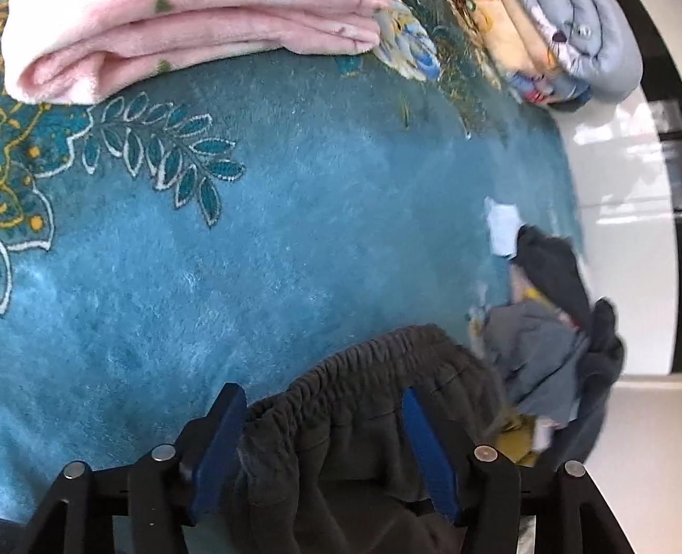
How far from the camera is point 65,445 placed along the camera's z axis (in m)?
0.10

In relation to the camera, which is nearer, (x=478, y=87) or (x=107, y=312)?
(x=107, y=312)

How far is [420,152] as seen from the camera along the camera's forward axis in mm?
324

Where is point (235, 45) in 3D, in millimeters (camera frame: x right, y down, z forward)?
(-70, -165, 175)

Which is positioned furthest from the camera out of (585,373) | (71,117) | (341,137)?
(585,373)

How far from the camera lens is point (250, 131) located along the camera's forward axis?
0.631 ft

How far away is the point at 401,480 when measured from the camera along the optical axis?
17.5 cm

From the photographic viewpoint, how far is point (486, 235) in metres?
0.41

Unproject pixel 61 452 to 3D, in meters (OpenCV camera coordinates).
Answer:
(-0.136, 0.083, 0.095)

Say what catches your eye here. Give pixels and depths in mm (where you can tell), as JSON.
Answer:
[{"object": "elastic waistband", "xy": [368, 360]}, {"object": "teal carpet", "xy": [263, 228], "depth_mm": 192}]

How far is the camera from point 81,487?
0.146 feet

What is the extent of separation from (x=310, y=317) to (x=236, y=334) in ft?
0.17

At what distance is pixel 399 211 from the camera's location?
286 mm

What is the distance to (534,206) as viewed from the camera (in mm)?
605

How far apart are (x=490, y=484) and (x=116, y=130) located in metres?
0.22

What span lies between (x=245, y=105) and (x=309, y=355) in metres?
0.17

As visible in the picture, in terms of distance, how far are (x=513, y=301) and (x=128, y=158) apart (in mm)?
487

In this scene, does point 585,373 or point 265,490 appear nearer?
point 265,490
